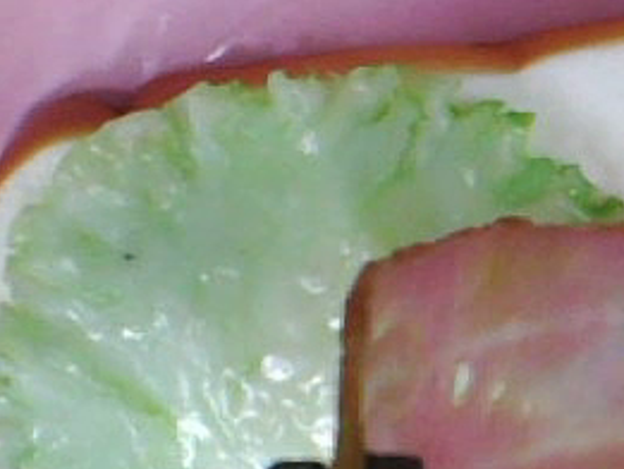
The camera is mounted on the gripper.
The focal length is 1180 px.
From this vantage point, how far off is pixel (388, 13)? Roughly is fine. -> 20 cm.
